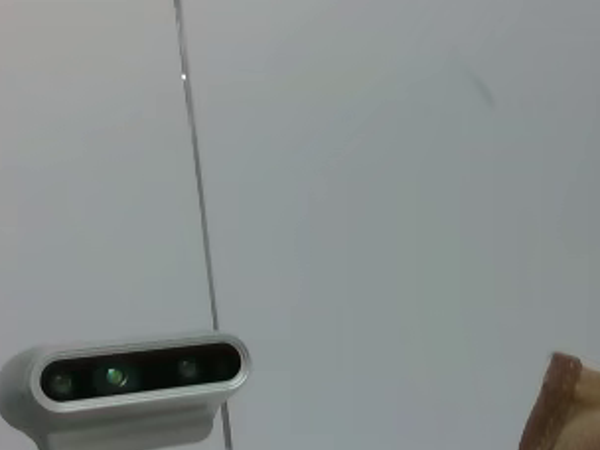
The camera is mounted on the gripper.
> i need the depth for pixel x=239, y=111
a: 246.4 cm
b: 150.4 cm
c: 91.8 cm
c
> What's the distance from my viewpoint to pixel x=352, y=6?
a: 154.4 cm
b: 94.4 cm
b
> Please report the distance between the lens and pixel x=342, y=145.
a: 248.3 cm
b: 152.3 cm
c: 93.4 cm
c
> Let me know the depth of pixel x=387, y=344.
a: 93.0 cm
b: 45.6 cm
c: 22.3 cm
a
